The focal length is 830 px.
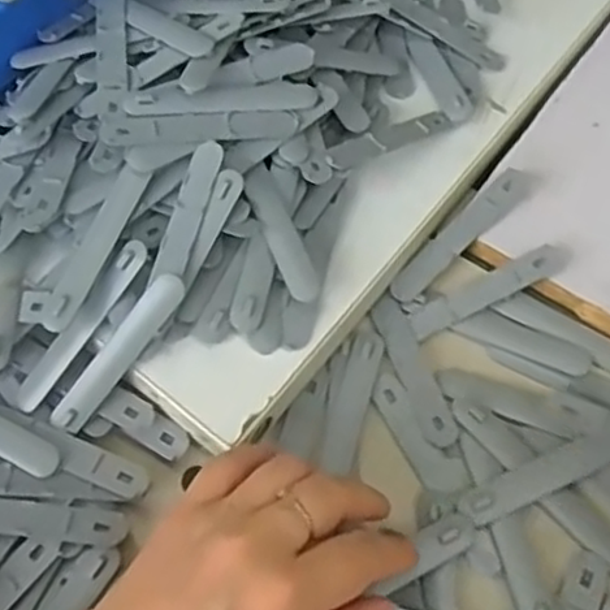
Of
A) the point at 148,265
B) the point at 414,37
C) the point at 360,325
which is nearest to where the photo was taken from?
the point at 148,265

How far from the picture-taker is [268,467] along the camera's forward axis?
1.121ft

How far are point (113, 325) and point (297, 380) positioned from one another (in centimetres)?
8.8

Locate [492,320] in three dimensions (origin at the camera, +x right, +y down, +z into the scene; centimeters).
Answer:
(9.3, 0.6, 43.3)

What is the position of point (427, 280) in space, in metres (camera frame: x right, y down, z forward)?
(0.062, -0.014, 0.435)

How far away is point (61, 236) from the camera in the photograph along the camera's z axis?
0.402m

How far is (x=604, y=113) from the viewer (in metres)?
0.481

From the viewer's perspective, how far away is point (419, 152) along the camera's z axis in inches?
17.22

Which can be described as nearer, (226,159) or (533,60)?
(226,159)

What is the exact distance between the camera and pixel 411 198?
0.429 m

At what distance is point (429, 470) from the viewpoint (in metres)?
0.400

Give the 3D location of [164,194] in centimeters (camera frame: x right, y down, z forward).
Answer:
(-6.7, -5.3, 39.0)

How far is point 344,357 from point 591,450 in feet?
0.384

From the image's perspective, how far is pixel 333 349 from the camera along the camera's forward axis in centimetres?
41.6

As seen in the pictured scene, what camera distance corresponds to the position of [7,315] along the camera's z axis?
0.387 metres

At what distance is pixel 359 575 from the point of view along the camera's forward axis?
0.325 m

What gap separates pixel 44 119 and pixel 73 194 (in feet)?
0.140

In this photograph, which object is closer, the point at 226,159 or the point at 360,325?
the point at 226,159

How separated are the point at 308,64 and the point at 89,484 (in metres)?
0.231

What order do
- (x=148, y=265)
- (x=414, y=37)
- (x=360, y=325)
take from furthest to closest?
(x=414, y=37) → (x=360, y=325) → (x=148, y=265)

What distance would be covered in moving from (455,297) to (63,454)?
0.669ft

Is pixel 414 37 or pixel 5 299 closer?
pixel 5 299

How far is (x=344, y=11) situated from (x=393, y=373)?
7.74 inches
